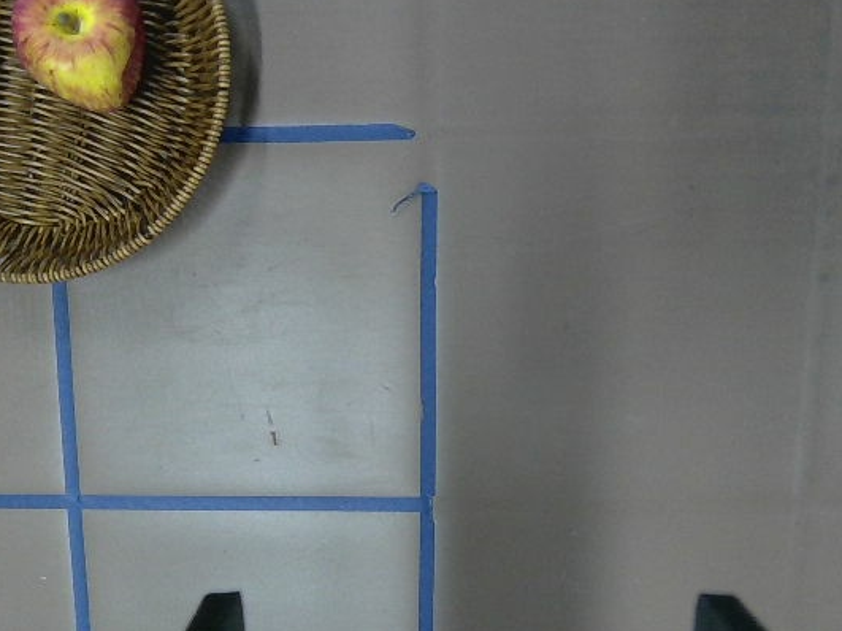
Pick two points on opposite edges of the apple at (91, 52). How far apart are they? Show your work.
Real size ≈ 6.4 cm
Endpoints: (16, 52), (141, 52)
Size in pixels = 141 - 16 = 125 px
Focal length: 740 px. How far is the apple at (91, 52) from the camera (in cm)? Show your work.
Distance = focal length × real size / size in pixels = 740 × 6.4 / 125 = 37.9 cm
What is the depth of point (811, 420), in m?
0.466
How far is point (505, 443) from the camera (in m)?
0.473
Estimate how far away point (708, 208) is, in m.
0.449
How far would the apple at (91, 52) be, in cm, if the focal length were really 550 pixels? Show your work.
Distance = focal length × real size / size in pixels = 550 × 6.4 / 125 = 28.2 cm
